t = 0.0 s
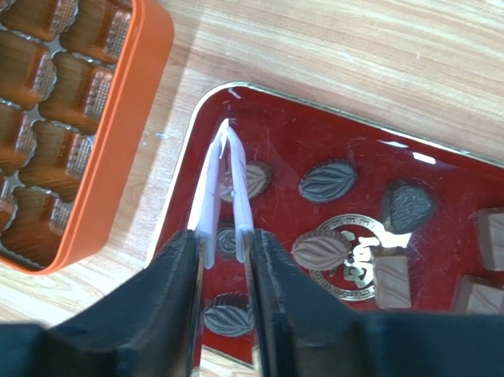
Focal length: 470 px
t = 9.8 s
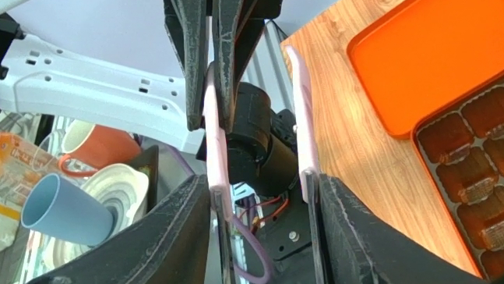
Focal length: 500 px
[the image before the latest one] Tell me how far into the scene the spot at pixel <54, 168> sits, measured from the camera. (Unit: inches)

11.9

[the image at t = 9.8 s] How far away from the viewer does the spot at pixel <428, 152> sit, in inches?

17.3

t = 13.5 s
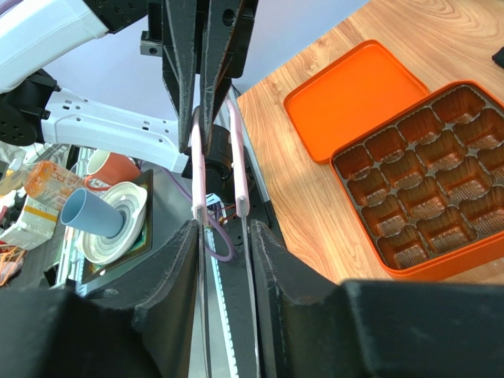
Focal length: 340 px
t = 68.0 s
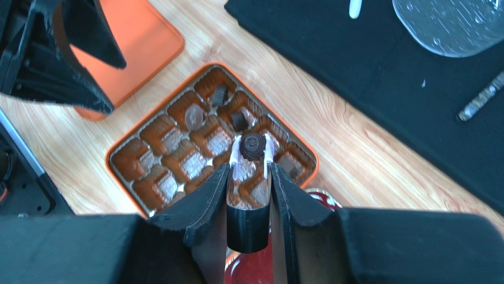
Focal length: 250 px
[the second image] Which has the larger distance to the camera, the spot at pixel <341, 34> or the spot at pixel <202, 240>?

spot at pixel <341, 34>

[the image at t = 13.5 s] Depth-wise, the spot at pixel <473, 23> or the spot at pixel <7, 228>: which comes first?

spot at pixel <473, 23>

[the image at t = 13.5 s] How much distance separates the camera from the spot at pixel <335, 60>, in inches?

24.7

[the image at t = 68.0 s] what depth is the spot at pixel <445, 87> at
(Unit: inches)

12.9

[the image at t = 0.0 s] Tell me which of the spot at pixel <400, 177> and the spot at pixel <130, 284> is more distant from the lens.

spot at pixel <400, 177>

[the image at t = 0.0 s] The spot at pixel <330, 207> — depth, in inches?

11.6

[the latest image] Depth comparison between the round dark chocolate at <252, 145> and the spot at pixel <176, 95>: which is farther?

spot at pixel <176, 95>

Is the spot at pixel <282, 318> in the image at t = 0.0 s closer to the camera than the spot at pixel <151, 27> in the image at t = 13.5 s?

Yes

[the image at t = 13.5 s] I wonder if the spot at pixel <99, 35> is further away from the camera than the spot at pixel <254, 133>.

No

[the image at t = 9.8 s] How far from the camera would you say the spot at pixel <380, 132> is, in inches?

21.7

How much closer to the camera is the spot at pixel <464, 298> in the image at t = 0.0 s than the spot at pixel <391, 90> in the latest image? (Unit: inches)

2.0

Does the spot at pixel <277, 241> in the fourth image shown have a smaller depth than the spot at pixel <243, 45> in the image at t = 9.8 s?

Yes

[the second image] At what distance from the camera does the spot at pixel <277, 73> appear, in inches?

28.6

